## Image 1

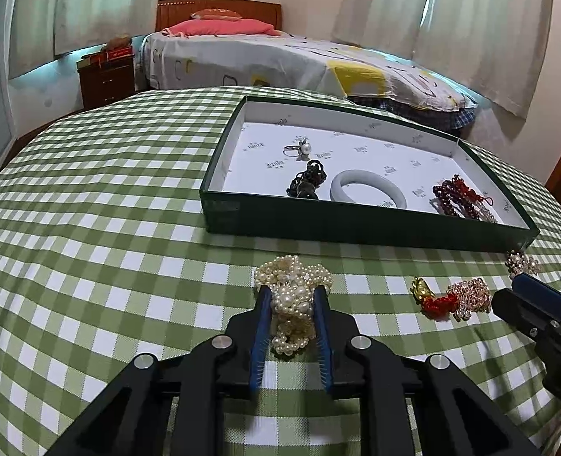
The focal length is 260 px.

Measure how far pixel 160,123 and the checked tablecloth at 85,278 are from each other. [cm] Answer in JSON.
{"answer_cm": 24.5}
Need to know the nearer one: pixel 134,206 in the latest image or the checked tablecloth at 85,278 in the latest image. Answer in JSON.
{"answer": "checked tablecloth at 85,278 in the latest image"}
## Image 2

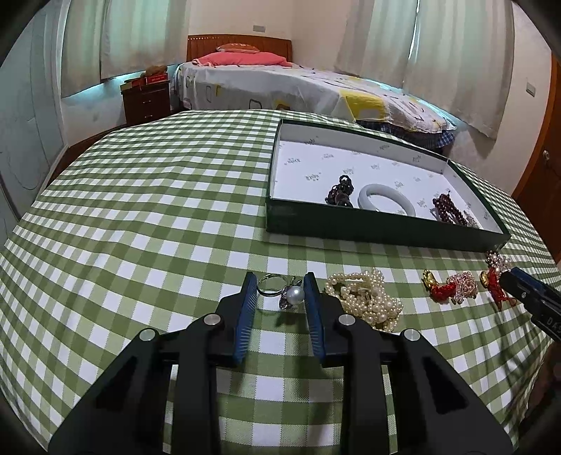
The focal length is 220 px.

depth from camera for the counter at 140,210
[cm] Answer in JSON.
{"answer_cm": 18.1}
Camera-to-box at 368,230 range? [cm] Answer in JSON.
{"answer_cm": 16.9}
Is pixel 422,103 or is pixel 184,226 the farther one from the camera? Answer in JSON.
{"answer": "pixel 422,103"}
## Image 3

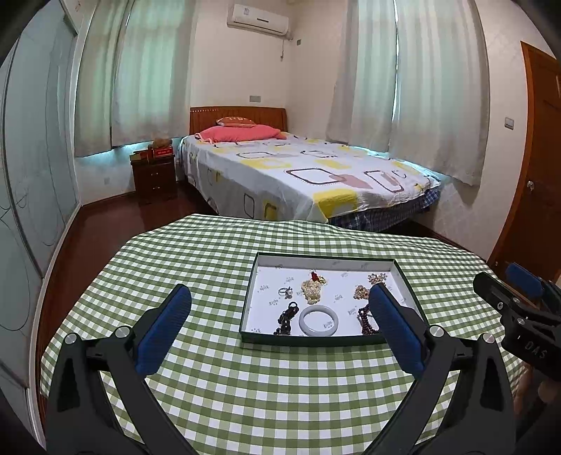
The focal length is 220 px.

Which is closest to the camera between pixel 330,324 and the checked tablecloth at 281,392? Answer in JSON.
{"answer": "checked tablecloth at 281,392"}
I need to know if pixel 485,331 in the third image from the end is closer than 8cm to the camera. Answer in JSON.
{"answer": false}
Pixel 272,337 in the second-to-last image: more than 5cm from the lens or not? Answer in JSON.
{"answer": true}
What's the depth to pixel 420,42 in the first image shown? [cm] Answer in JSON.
{"answer_cm": 125.9}
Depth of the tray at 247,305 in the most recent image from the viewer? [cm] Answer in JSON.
{"answer_cm": 36.1}
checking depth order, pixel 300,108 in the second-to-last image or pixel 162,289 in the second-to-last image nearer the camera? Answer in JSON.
{"answer": "pixel 162,289 in the second-to-last image"}
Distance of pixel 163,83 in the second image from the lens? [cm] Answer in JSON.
{"answer_cm": 140.8}
